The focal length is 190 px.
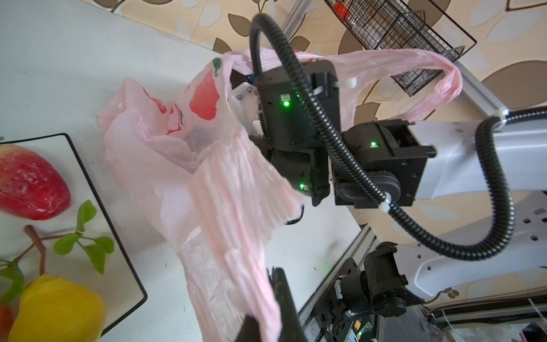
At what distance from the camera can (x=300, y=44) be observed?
74.1 cm

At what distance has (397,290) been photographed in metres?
0.287

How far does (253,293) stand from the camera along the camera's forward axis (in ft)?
0.236

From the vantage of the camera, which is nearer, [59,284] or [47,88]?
[59,284]

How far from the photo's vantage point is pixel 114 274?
7.93 inches

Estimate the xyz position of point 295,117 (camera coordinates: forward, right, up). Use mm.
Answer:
(150, 18, 40)

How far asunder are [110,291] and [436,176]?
324mm

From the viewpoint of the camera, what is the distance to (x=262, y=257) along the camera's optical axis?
0.276ft

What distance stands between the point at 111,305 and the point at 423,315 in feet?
2.468

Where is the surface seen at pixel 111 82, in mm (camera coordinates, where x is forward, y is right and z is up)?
(340, -289, 147)

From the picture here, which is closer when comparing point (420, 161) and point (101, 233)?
point (420, 161)

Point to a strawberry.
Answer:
(29,183)

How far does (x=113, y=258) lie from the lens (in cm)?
20.8

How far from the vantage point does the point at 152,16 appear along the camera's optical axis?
1.670ft

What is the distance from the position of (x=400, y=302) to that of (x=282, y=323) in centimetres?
33.1

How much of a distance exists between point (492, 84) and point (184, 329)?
0.741 m

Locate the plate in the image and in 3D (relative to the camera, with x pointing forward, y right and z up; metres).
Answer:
(127, 275), at (0.205, -0.157, -0.105)

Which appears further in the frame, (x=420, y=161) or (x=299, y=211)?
(x=420, y=161)

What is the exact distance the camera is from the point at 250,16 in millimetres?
648
